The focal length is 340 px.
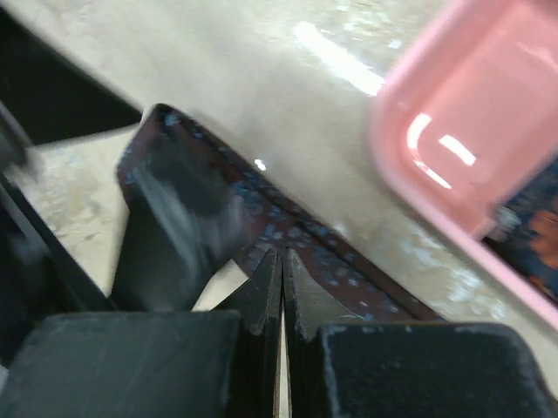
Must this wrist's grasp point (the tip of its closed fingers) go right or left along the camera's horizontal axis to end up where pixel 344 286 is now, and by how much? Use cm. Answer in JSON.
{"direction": "right", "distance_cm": 3.8}

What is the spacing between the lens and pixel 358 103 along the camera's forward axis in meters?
0.211

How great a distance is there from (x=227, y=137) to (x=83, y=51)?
0.151m

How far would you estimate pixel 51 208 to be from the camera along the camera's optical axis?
31.0 cm

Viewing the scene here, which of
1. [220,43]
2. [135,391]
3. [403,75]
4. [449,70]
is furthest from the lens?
[220,43]

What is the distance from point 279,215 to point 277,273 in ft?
0.367

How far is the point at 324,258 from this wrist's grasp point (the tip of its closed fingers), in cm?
7.2

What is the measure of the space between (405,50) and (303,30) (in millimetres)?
65

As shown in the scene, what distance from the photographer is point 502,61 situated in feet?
0.596

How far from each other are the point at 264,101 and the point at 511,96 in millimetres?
145

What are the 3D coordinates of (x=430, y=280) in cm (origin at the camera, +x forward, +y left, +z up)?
(20.9, -8.8, -4.1)

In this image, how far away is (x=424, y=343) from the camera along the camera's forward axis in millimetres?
32

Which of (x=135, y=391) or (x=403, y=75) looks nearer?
(x=135, y=391)

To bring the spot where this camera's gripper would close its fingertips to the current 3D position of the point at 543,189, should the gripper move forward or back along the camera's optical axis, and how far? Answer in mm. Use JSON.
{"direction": "back", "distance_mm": 35}

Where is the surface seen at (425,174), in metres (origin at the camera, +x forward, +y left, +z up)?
(0.200, -0.082, 0.023)

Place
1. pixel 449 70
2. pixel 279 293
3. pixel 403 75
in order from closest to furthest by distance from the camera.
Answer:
1. pixel 279 293
2. pixel 403 75
3. pixel 449 70

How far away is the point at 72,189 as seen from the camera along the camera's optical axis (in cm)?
29.9

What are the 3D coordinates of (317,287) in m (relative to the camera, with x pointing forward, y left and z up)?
(0.098, -0.009, -0.021)

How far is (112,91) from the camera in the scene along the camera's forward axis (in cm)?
16.1

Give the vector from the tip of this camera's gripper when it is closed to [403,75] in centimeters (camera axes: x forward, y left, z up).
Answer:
(-2.5, -4.4, 6.9)

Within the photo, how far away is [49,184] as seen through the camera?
30.7 cm

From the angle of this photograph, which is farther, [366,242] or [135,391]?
[366,242]

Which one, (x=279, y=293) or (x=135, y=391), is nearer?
(x=135, y=391)

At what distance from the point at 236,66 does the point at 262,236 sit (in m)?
0.118

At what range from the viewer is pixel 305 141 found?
8.86 inches

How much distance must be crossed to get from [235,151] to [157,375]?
0.221m

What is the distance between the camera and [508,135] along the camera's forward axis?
184 millimetres
